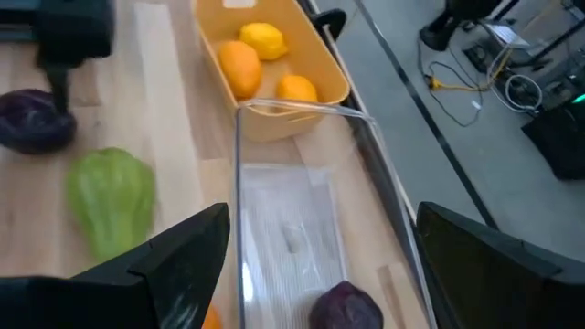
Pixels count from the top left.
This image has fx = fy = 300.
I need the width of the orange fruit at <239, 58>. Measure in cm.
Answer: around 4.6 centimeters
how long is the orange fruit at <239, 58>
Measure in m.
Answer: around 0.074 meters
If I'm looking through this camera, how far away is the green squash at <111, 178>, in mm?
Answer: around 255 millimeters
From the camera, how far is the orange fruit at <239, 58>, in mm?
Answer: around 369 millimeters
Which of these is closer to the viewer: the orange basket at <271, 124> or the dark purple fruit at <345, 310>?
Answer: the dark purple fruit
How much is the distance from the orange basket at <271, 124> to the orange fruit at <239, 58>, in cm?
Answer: around 10.2 centimeters
